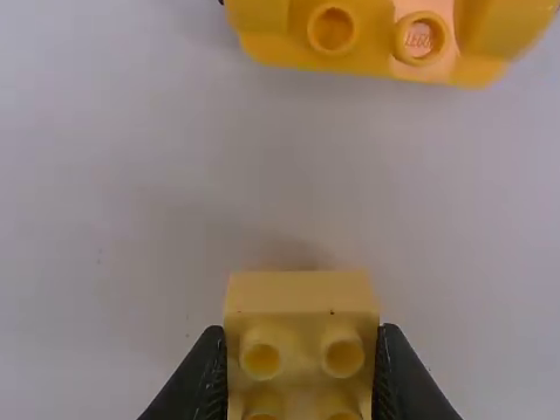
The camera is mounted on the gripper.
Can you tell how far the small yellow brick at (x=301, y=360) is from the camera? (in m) 0.091 m.
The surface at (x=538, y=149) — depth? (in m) 0.110 m.
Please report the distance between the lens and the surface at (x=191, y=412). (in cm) 6.7 cm.
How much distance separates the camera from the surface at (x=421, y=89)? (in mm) 107 mm.
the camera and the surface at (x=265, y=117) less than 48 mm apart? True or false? False.
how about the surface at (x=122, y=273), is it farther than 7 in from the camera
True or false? False.
